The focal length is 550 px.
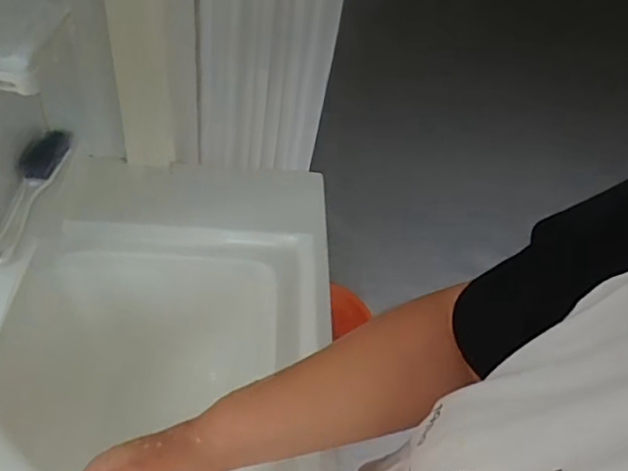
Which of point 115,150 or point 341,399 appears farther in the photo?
point 115,150

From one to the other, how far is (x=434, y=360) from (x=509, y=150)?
1365 millimetres

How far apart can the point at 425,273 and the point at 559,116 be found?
2.368ft

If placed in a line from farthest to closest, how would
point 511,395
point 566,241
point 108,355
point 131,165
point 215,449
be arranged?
point 131,165 → point 108,355 → point 215,449 → point 566,241 → point 511,395

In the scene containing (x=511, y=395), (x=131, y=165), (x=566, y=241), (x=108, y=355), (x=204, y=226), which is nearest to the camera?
(x=511, y=395)

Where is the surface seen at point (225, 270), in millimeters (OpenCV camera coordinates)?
(-107, 43, 652)

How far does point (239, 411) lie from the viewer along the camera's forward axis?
0.397 m

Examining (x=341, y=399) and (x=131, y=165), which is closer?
(x=341, y=399)

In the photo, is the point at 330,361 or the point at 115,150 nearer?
the point at 330,361

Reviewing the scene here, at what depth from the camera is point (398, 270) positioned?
2.040m

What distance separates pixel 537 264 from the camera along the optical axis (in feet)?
1.189

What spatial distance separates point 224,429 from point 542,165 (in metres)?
1.655

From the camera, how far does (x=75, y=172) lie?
2.284 ft

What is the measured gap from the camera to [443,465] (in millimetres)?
283

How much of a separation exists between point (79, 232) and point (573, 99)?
1.343 meters

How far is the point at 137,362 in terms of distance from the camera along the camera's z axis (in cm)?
61.3

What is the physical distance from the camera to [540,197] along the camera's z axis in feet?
6.280

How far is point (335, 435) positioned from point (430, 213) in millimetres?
1540

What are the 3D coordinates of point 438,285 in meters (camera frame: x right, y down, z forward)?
(0.474, 0.192, 2.116)

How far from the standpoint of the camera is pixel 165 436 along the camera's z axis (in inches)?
14.97

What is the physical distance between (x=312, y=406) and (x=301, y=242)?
28.6 cm

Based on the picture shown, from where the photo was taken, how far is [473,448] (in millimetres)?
269

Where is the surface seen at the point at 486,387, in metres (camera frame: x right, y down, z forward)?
(0.090, 0.079, 0.290)
